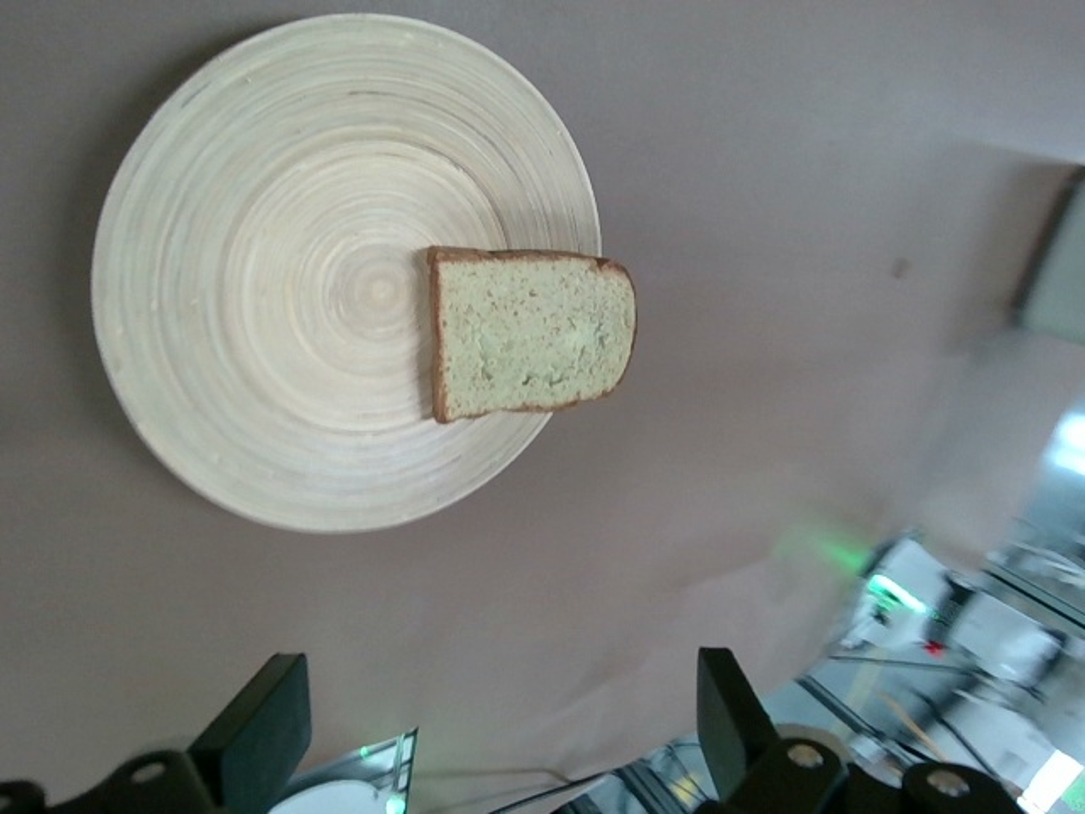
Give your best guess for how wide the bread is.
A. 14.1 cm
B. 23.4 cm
A
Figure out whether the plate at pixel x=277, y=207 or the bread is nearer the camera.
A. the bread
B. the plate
B
